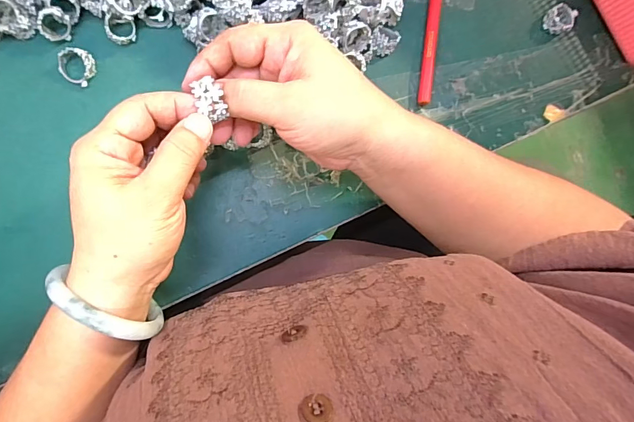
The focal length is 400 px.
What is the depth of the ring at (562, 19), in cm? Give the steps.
Opposite edges: (567, 4), (549, 33)
Actual size ≈ 2.8 cm
Size in pixels = √((567 - 549)² + (33 - 4)²) = 34 px
Depth = focal length × actual size / size in pixels = 400 × 2.8 / 34 = 32.9 cm
